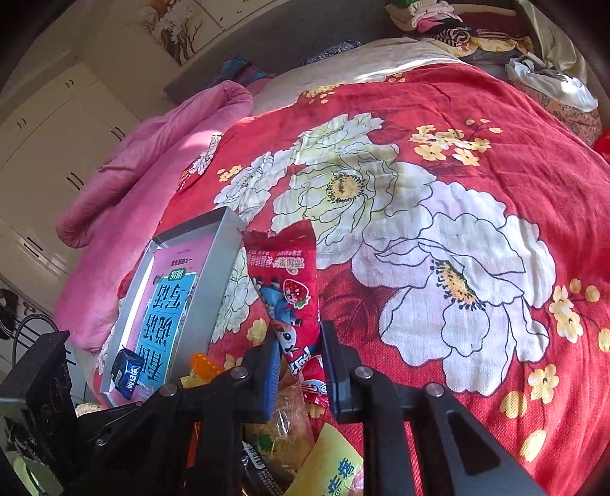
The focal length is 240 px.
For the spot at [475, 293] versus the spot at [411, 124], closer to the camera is the spot at [475, 293].
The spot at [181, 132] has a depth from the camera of 65.5 centimeters.
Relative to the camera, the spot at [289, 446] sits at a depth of 9.0 centimeters.
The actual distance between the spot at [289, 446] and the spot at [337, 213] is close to 18.1 centimeters.
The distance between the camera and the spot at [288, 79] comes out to 95.8 centimeters.
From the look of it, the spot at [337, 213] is 20.4 centimeters from the camera.
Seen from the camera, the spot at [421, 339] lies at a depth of 11.7 centimeters.
